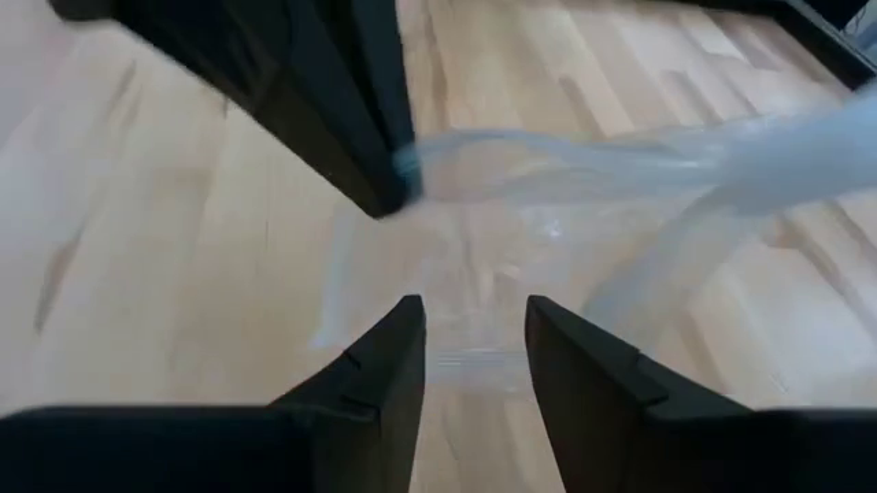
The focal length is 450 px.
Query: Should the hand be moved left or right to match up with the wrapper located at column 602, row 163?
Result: right
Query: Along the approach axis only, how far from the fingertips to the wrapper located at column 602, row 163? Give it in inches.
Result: 7.3 in
